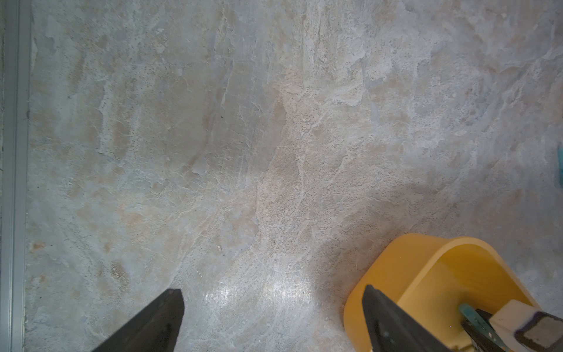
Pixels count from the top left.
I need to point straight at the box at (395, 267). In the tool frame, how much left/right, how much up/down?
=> right 114 mm, then down 63 mm
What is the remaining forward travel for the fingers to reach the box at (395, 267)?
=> 70 mm
